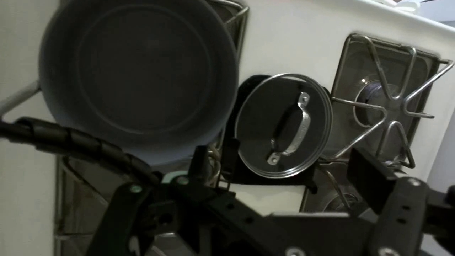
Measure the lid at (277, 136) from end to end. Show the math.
True size ≈ 16.9 cm
Edge pixels: (259, 174), (307, 77)
Size in pixels = sqrt((307 - 259)^2 + (174 - 77)^2) = 108 px
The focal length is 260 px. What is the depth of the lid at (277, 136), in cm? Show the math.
Distance = focal length * true size / size in pixels = 260 * 16.9 / 108 = 40.7 cm
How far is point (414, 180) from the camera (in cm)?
11.6
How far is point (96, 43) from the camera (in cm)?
27.3
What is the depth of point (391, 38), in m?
0.436
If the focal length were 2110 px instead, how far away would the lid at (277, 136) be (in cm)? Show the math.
Distance = focal length * true size / size in pixels = 2110 * 16.9 / 108 = 330.2 cm
